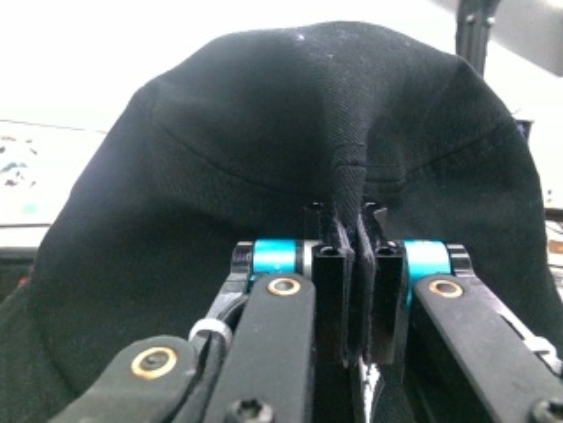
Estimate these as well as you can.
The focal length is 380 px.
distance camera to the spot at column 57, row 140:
1.43 m
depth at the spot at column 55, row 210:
1.44 m
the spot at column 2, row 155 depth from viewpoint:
1.33 m
